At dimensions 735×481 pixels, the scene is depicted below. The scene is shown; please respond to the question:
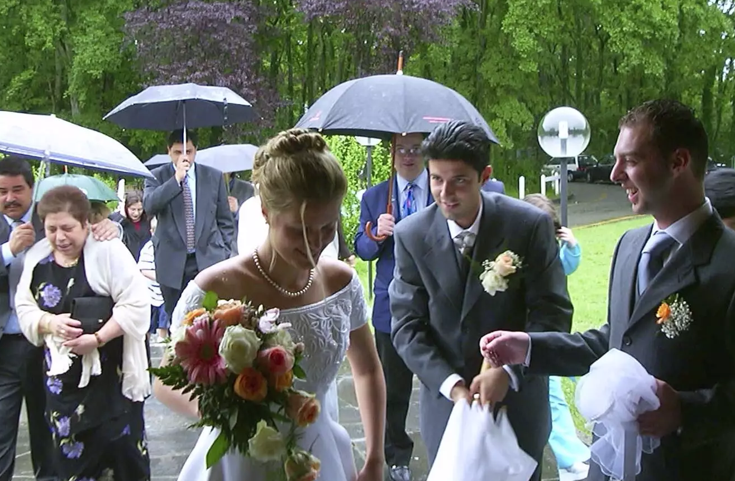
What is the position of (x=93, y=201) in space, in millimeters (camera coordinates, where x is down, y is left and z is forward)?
(-245, 1705, 4621)

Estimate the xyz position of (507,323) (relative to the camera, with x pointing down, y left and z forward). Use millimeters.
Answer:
(262, -440, 2388)

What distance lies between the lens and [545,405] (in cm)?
248

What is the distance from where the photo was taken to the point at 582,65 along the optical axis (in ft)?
23.6

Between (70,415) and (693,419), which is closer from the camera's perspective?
(693,419)

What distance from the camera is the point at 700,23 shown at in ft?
22.7

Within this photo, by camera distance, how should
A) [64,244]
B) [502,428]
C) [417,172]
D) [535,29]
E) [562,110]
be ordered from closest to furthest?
[502,428] < [64,244] < [417,172] < [562,110] < [535,29]

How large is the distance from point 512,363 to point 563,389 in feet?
10.8

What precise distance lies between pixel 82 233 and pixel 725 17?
20.4 ft

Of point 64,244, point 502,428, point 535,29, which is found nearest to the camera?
point 502,428

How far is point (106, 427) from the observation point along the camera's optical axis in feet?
9.98

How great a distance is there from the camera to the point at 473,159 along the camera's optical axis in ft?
7.77

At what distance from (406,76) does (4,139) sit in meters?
1.91

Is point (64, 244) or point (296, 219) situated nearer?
point (296, 219)

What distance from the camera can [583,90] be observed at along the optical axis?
7361mm

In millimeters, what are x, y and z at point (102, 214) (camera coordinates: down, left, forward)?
(-157, 1604, 4497)

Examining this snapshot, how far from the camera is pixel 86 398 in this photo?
2.99 metres

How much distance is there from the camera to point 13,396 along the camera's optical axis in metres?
3.11

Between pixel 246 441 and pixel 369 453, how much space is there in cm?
51

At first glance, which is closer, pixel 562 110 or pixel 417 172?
pixel 417 172

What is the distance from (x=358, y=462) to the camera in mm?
4105

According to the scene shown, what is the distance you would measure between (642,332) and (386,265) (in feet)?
6.71

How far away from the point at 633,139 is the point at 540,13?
5.41m
